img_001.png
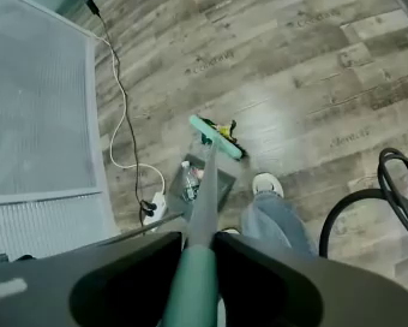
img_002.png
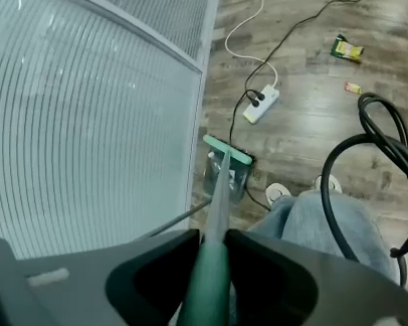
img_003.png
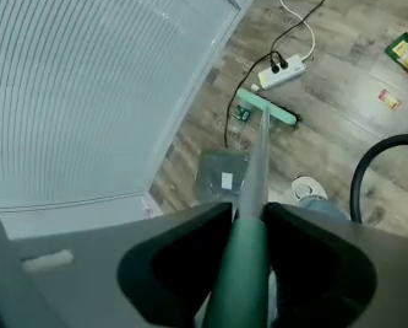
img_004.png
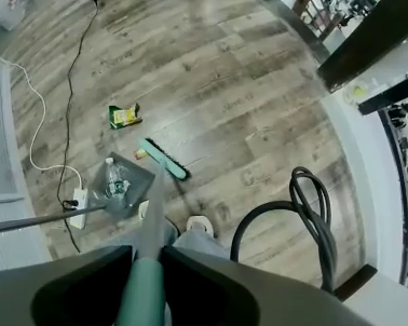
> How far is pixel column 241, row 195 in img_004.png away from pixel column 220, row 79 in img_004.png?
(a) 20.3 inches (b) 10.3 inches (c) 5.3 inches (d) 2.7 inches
(a) 20.3 inches
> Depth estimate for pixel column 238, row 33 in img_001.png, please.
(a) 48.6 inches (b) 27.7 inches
(b) 27.7 inches
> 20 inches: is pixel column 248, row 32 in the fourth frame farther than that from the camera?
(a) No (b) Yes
(b) Yes
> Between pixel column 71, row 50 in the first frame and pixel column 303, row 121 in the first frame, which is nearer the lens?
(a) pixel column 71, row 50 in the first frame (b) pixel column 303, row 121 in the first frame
(b) pixel column 303, row 121 in the first frame
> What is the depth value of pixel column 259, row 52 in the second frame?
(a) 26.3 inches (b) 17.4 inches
(a) 26.3 inches
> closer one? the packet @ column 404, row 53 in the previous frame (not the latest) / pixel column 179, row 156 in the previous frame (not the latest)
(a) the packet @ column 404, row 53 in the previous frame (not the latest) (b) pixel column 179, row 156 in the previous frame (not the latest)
(a) the packet @ column 404, row 53 in the previous frame (not the latest)
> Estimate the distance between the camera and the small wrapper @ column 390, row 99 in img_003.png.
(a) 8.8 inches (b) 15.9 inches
(b) 15.9 inches
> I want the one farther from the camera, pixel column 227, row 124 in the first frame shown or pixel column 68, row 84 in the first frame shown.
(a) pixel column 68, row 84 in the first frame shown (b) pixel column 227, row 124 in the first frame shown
(a) pixel column 68, row 84 in the first frame shown
